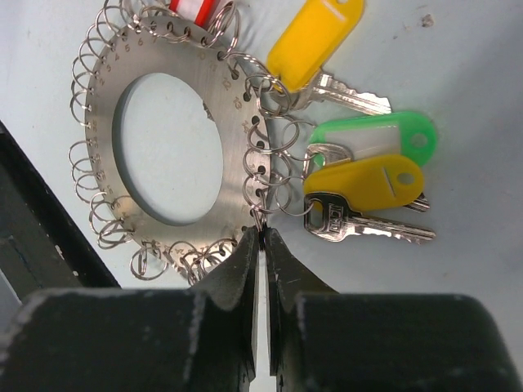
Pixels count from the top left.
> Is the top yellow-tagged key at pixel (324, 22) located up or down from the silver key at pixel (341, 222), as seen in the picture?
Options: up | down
up
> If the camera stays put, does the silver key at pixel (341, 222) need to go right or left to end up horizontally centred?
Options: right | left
left
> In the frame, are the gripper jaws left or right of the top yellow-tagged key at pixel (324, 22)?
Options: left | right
left
